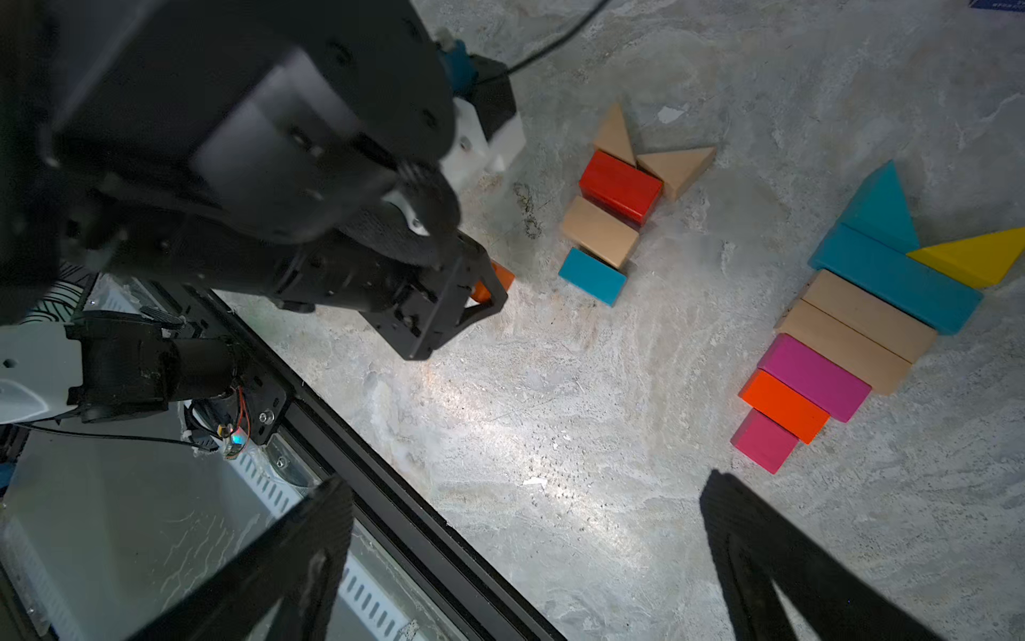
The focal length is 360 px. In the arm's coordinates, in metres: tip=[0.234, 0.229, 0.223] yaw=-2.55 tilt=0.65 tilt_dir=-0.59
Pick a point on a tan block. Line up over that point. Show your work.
Tan block: pixel (859, 354)
Where the gripper would land: (594, 417)
Offset right in the picture ≈ 0.181 m
Offset up in the picture ≈ 0.048 m
Picture right, in the arm's axes = (cos(yaw), sin(yaw)) = (cos(-2.55), sin(-2.55)) = (-0.830, -0.558)
Picture up, in the arm's axes = (-sin(yaw), cos(yaw)) = (0.558, -0.830)
Move = offset right × picture right + offset up × picture up = 0.181 × (-0.830, -0.558) + 0.048 × (0.558, -0.830) = (-0.123, -0.141) m
Target = tip + move = (0.234, 0.229) + (-0.123, -0.141) = (0.111, 0.088) m
Length of the move = √((-0.123)² + (-0.141)²) = 0.187 m
Lined up to begin with (within 0.02 m)? 0.187 ≥ 0.02, so no
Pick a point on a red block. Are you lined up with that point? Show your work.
Red block: pixel (617, 185)
Where the gripper would land: (594, 417)
Offset right in the picture ≈ 0.023 m
Offset up in the picture ≈ 0.175 m
Picture right, in the arm's axes = (cos(yaw), sin(yaw)) = (cos(-2.55), sin(-2.55)) = (-0.830, -0.558)
Picture up, in the arm's axes = (-sin(yaw), cos(yaw)) = (0.558, -0.830)
Move = offset right × picture right + offset up × picture up = 0.023 × (-0.830, -0.558) + 0.175 × (0.558, -0.830) = (0.079, -0.158) m
Target = tip + move = (0.234, 0.229) + (0.079, -0.158) = (0.313, 0.071) m
Length of the move = √(0.079² + (-0.158)²) = 0.177 m
Lined up (within 0.02 m)? 0.177 ≥ 0.02, so no
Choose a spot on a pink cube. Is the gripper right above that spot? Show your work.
Pink cube: pixel (759, 439)
Where the gripper would land: (594, 417)
Offset right in the picture ≈ 0.118 m
Offset up in the picture ≈ -0.008 m
Picture right, in the arm's axes = (cos(yaw), sin(yaw)) = (cos(-2.55), sin(-2.55)) = (-0.830, -0.558)
Picture up, in the arm's axes = (-sin(yaw), cos(yaw)) = (0.558, -0.830)
Move = offset right × picture right + offset up × picture up = 0.118 × (-0.830, -0.558) + (-0.008) × (0.558, -0.830) = (-0.102, -0.059) m
Target = tip + move = (0.234, 0.229) + (-0.102, -0.059) = (0.132, 0.170) m
Length of the move = √((-0.102)² + (-0.059)²) = 0.118 m
Lined up (within 0.02 m)? 0.118 ≥ 0.02, so no
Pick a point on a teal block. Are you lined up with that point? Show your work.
Teal block: pixel (930, 297)
Where the gripper would land: (594, 417)
Offset right in the picture ≈ 0.222 m
Offset up in the picture ≈ 0.083 m
Picture right, in the arm's axes = (cos(yaw), sin(yaw)) = (cos(-2.55), sin(-2.55)) = (-0.830, -0.558)
Picture up, in the arm's axes = (-sin(yaw), cos(yaw)) = (0.558, -0.830)
Move = offset right × picture right + offset up × picture up = 0.222 × (-0.830, -0.558) + 0.083 × (0.558, -0.830) = (-0.138, -0.193) m
Target = tip + move = (0.234, 0.229) + (-0.138, -0.193) = (0.096, 0.036) m
Length of the move = √((-0.138)² + (-0.193)²) = 0.237 m
Lined up (within 0.02 m)? 0.237 ≥ 0.02, so no
